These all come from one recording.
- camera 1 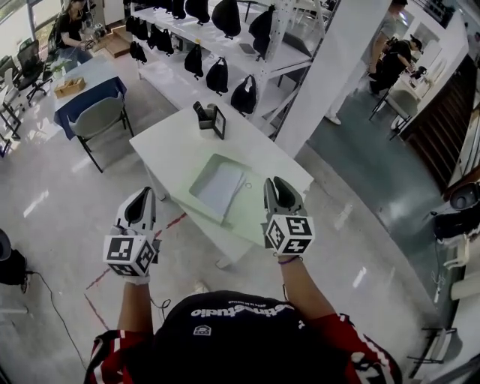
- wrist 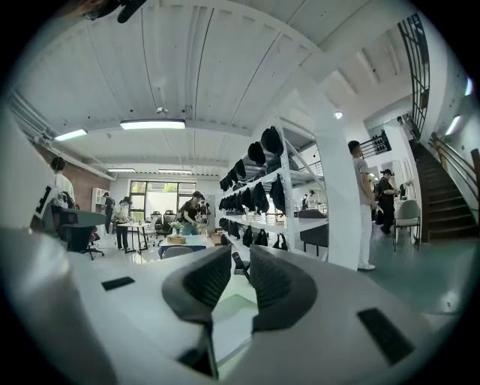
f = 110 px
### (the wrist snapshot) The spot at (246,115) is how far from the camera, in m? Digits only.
1.91

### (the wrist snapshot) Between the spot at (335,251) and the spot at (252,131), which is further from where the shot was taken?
spot at (252,131)

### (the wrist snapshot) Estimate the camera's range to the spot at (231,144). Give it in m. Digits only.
2.96

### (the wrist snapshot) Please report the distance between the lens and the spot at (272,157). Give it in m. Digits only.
1.15

